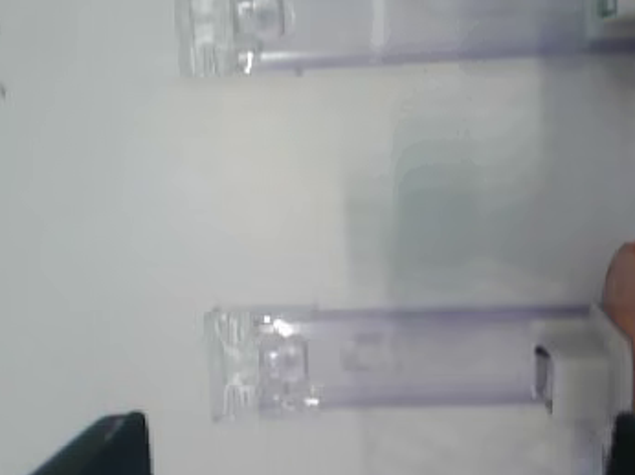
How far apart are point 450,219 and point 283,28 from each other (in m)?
0.082

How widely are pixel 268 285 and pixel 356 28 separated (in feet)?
0.293

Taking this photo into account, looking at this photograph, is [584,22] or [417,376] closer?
[584,22]

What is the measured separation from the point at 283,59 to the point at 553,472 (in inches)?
6.50

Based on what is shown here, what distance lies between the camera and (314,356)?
30.6 cm

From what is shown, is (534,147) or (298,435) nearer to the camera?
(534,147)

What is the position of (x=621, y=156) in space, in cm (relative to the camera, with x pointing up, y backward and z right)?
(2.6, -28.4, 9.8)

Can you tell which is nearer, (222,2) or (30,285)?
(222,2)

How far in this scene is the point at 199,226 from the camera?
0.303 m

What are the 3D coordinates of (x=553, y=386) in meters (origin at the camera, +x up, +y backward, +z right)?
(-0.043, -0.255, 0.068)

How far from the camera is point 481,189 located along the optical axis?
0.953 feet

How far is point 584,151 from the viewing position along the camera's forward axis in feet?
0.935

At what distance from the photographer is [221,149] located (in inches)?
11.73

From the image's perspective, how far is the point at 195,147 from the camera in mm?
299

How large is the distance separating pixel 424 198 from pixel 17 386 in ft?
0.509

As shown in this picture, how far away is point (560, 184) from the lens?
11.32 inches

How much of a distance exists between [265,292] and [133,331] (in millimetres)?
48

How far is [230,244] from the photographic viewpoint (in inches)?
11.92

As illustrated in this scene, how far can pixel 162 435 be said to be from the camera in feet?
1.038

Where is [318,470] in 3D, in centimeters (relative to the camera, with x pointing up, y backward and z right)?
(-8.1, -31.2, 0.0)
